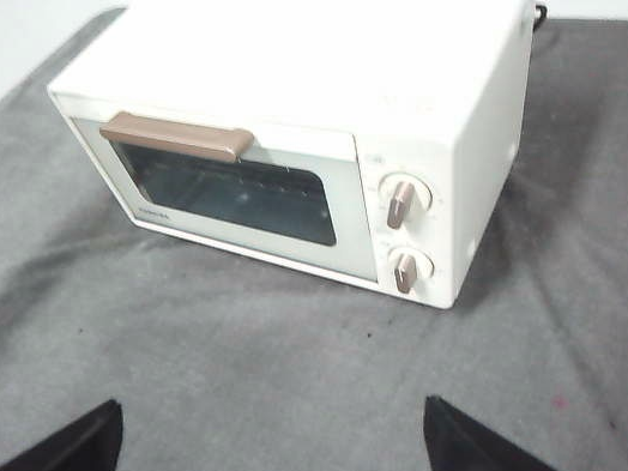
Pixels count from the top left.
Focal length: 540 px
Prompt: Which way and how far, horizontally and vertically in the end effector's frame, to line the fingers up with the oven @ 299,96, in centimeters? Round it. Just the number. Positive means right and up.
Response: (+2, +6)

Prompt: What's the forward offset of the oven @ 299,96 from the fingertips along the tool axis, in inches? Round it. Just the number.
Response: 12

